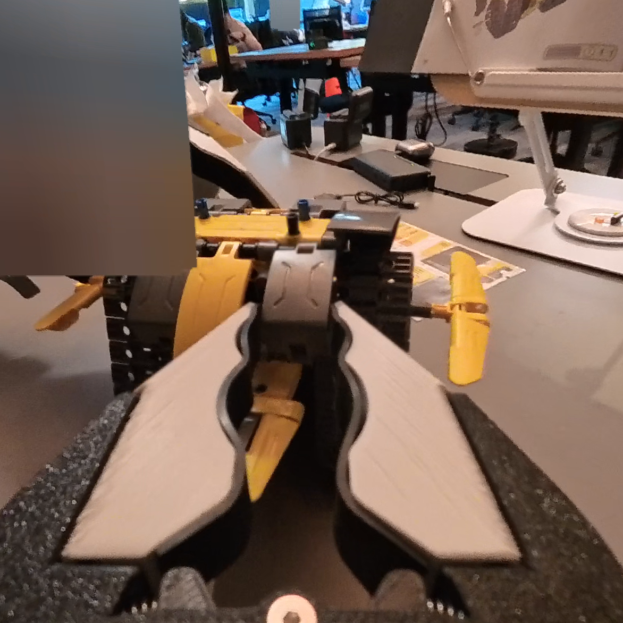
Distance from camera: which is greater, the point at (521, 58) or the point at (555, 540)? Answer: The point at (521, 58).
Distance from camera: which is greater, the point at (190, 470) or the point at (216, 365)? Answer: The point at (216, 365).
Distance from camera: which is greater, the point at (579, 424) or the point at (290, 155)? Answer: The point at (290, 155).
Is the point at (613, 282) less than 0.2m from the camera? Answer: No.
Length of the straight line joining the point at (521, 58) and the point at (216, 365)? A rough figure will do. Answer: 0.38m.
